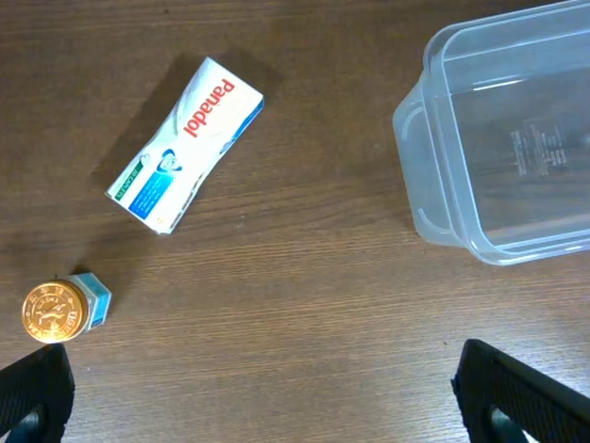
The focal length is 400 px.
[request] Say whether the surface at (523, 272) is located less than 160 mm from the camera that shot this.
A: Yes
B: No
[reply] B
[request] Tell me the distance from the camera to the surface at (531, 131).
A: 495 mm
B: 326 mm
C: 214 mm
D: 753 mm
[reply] B
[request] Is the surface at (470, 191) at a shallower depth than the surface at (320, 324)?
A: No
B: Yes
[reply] B
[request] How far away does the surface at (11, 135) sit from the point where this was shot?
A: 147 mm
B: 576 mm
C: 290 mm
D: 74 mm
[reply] C
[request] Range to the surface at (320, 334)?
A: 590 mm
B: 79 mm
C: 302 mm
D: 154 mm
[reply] C
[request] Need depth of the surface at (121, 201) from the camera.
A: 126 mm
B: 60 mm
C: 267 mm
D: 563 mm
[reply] C
